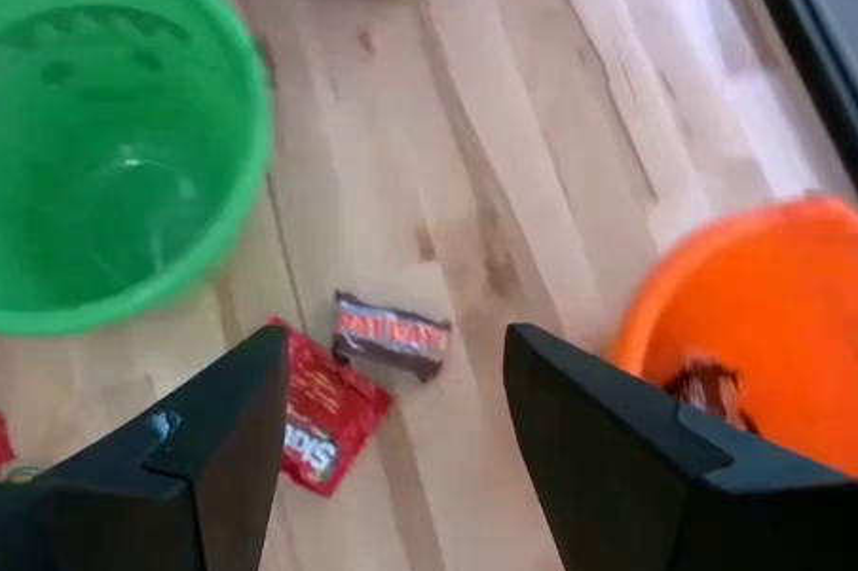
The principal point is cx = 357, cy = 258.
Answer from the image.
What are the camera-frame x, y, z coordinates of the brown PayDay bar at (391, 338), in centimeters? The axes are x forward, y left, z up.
(33.5, -2.0, -4.6)
